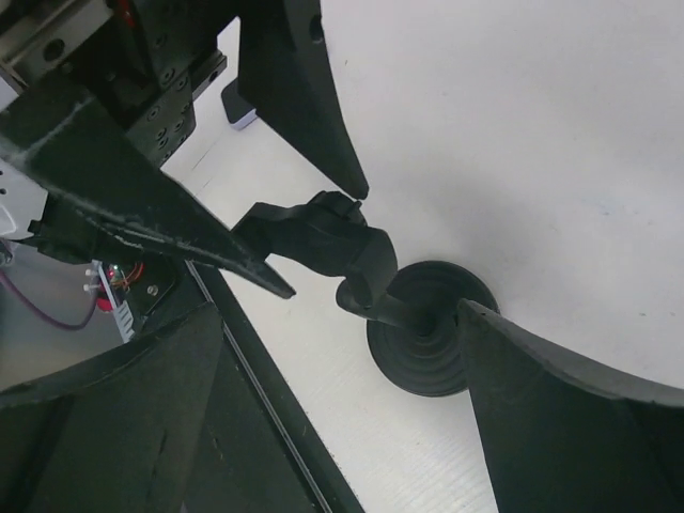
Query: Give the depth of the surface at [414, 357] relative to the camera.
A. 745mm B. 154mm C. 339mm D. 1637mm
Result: C
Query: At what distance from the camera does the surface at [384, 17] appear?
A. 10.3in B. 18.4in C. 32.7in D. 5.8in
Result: B
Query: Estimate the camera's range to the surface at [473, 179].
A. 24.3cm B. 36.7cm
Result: B
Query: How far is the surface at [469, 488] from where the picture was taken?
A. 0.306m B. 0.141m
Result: A
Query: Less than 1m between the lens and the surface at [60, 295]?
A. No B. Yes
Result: B
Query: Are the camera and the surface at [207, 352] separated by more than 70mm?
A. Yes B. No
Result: A
